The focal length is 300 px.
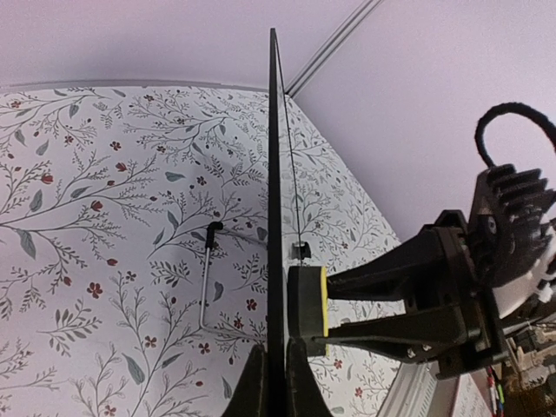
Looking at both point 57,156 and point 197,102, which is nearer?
point 57,156

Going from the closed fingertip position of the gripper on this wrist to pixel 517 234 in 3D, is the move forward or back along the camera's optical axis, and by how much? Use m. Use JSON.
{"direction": "back", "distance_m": 0.018}

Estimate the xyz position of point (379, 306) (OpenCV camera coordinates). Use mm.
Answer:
(206, 202, 541)

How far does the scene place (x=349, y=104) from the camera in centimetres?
82.4

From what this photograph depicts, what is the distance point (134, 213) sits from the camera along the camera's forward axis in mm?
342

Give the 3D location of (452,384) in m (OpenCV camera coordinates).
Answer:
(0.432, 0.439, 0.543)

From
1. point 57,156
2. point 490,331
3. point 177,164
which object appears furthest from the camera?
point 177,164

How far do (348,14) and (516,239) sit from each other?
2.811 feet

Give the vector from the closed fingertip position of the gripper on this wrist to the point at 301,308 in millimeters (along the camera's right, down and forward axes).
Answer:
(12, 0, 47)

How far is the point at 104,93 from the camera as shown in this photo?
41.5 cm

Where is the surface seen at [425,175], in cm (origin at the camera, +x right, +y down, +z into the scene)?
(40.9, -8.1, 73.7)

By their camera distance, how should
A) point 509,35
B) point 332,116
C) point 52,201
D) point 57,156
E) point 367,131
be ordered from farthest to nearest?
point 332,116, point 367,131, point 509,35, point 57,156, point 52,201

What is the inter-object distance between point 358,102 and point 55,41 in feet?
2.48

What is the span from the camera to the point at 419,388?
465 millimetres

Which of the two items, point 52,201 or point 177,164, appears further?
point 177,164

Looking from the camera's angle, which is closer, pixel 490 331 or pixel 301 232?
pixel 490 331

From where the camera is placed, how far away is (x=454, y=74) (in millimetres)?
619

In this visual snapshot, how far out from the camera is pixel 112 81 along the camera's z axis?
1.476 feet

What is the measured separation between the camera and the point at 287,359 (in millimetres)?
79

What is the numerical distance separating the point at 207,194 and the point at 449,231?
35.1 cm

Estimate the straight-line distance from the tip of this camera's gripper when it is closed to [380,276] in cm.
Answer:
8.5

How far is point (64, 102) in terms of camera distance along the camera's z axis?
0.35 metres

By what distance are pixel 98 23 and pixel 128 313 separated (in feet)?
1.37

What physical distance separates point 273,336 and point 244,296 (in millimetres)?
293

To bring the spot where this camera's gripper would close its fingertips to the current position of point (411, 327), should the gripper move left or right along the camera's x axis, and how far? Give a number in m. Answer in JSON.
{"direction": "right", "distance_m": 0.070}

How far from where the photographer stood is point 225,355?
0.31m

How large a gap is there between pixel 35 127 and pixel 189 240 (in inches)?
10.71
